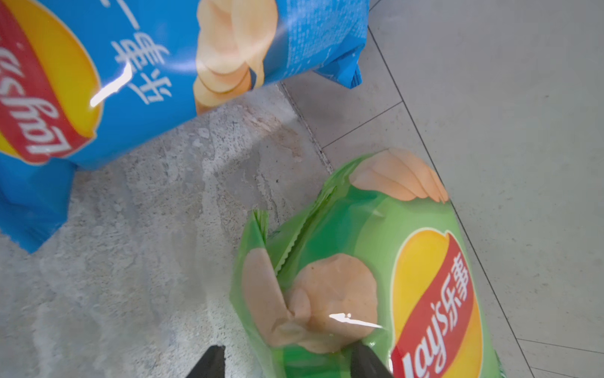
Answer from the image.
Figure out whether pixel (527, 316) or pixel (158, 120) is nearer the camera.
Answer:
pixel (158, 120)
i need the depth for pixel (323, 13)
Report lengths in cm.
Answer:
approximately 12.3 centimetres
Seen from the camera, which is farther off, pixel (183, 250) or pixel (68, 172)?
Answer:
pixel (183, 250)
